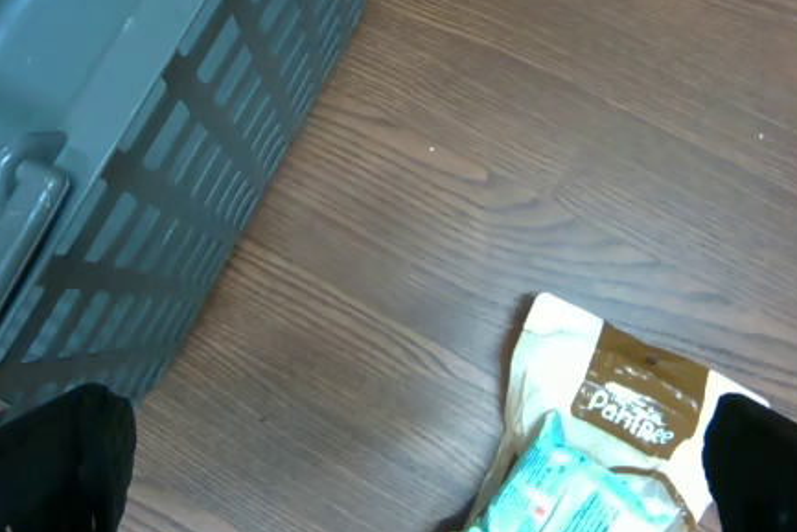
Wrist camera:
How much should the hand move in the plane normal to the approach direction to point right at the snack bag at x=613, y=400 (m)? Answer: Right: 0.119 m; down: 0.183 m.
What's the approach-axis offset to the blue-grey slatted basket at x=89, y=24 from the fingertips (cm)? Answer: 36.3 cm.
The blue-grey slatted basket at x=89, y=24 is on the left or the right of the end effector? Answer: Left.
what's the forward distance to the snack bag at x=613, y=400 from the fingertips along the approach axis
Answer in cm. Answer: 19.5 cm.
